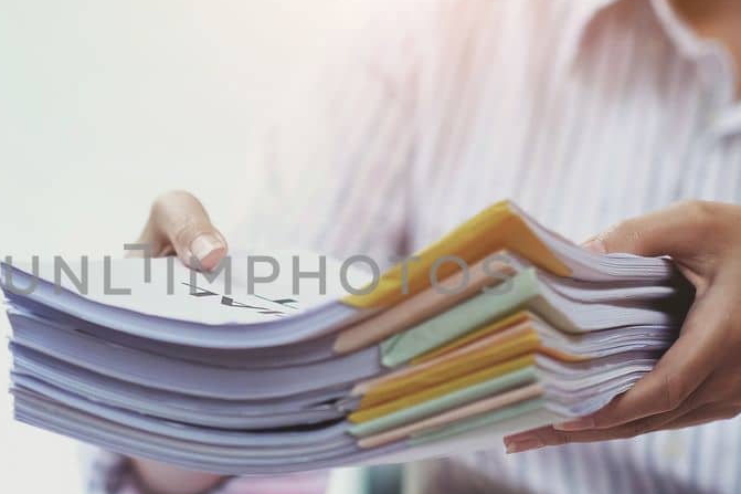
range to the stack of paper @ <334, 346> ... 0.967 meters
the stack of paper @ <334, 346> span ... 0.340 meters
